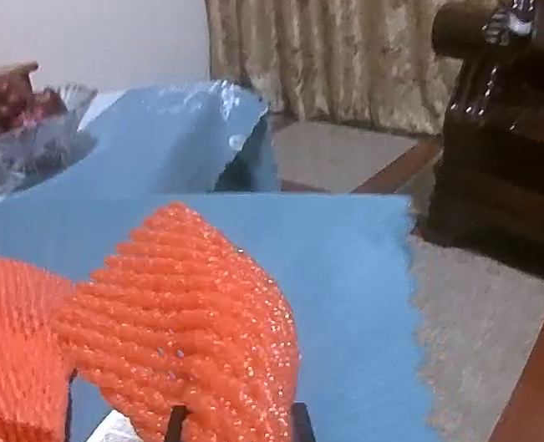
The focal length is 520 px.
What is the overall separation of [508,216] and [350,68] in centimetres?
126.9

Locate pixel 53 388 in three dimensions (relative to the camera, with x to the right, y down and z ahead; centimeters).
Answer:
(-13.0, 9.7, 27.4)

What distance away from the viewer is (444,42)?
1.152 meters

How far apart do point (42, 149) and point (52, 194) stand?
88 mm

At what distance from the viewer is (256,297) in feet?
0.486

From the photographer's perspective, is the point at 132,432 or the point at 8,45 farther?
the point at 8,45

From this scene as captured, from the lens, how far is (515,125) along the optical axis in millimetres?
1136

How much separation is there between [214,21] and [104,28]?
0.678 metres

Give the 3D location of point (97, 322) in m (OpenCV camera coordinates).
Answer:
(-0.054, 0.031, 0.151)

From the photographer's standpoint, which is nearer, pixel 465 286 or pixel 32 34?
pixel 465 286

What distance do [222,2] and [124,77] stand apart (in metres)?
0.677

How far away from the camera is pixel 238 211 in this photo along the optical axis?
0.484 m

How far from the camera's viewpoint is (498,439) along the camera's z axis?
0.787 metres

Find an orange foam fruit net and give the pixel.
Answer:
(188, 321)

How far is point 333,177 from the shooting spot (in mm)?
1814

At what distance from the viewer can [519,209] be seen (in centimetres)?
116.3

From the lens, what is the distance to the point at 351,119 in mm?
2357

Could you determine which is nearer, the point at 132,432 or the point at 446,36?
the point at 132,432
